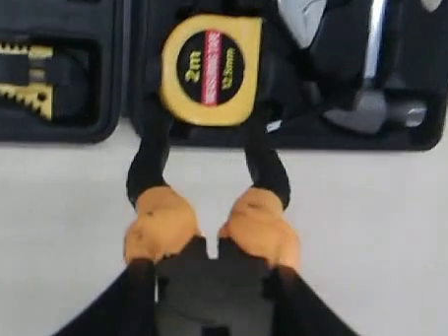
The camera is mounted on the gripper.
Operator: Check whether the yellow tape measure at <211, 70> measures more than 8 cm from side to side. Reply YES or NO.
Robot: NO
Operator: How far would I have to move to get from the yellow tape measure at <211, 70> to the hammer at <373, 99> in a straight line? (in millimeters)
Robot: 110 mm
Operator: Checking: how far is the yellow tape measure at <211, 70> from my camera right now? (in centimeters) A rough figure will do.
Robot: 27 cm
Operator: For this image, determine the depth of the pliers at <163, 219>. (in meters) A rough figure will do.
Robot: 0.12 m
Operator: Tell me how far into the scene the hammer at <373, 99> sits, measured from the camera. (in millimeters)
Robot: 306 mm
